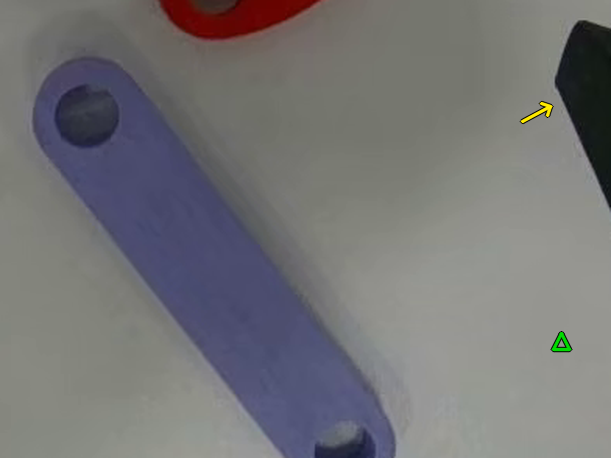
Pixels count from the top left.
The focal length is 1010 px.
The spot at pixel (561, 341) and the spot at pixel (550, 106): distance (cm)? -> about 4.1 cm
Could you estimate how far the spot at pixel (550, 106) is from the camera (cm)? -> about 17.7 cm
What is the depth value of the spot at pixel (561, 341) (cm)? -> about 18.8 cm
